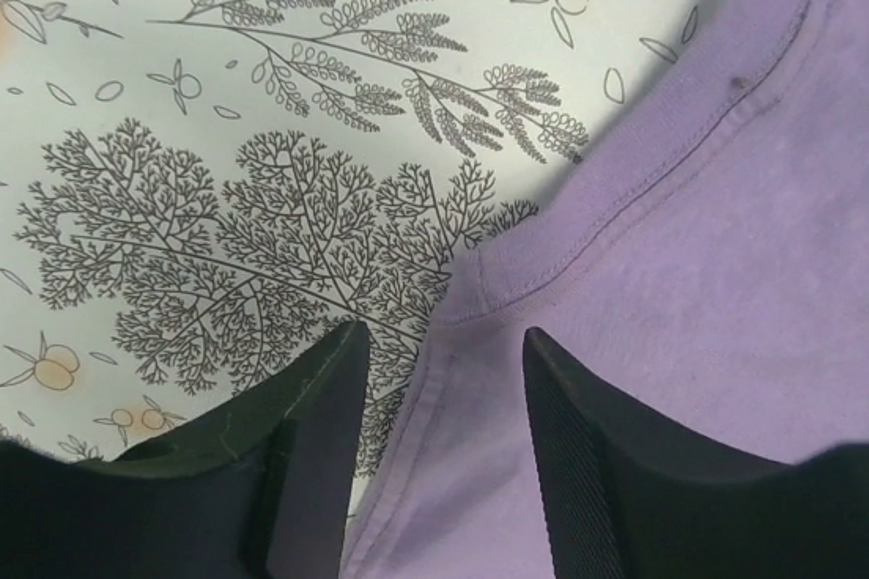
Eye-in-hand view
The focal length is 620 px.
Is the lavender cloth near (746,258) located at the right of the gripper, in this picture? True or false?
True
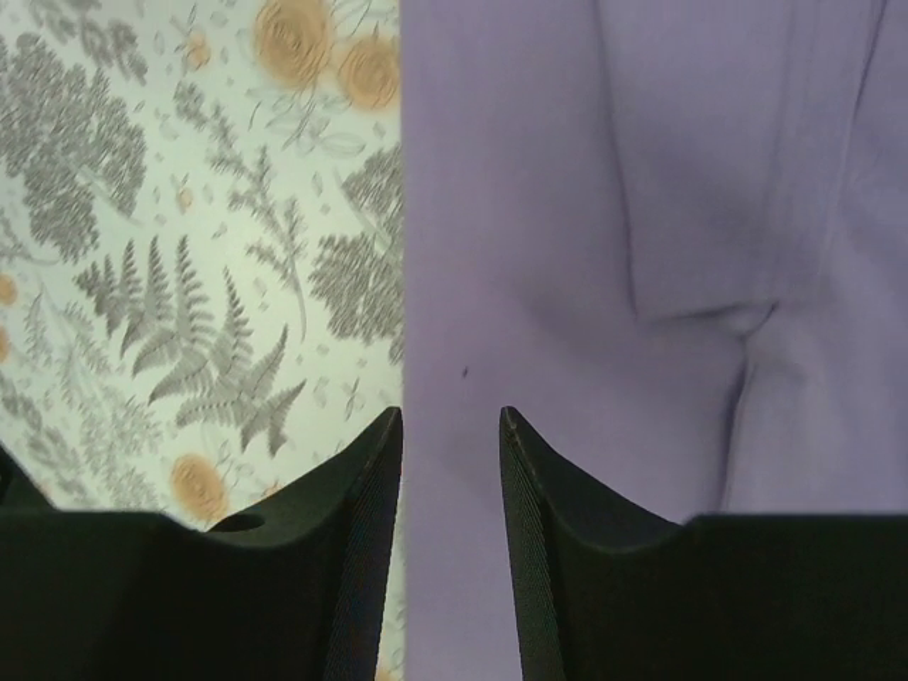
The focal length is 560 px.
Is the lavender cloth near (657,197) located at the right of the gripper, in this picture? True or false?
True
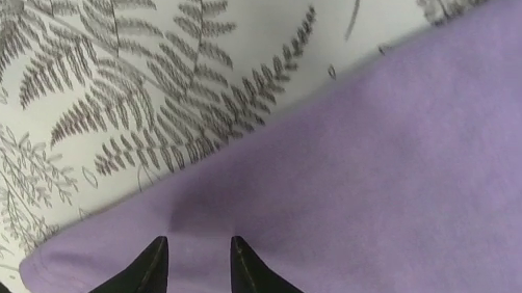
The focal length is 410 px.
Is the lavender cloth near (385,197) located at the right of the gripper, in this picture? True or false?
True
